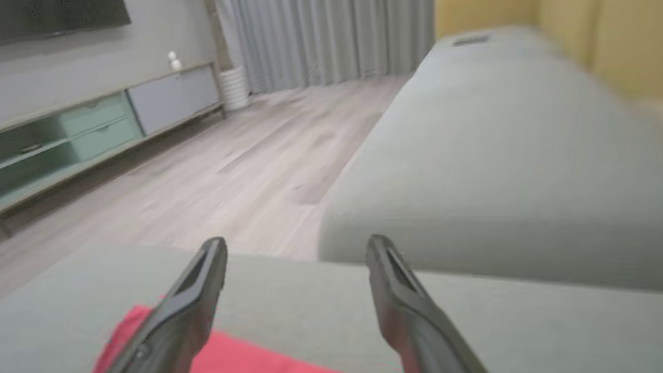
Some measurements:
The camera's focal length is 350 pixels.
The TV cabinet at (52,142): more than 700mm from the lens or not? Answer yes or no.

Yes

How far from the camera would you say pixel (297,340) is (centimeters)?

27.7cm

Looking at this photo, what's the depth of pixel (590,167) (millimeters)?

522mm

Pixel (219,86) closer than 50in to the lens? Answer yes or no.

No

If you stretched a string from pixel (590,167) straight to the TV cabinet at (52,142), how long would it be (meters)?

2.274m

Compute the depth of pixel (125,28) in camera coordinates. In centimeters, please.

250.0cm

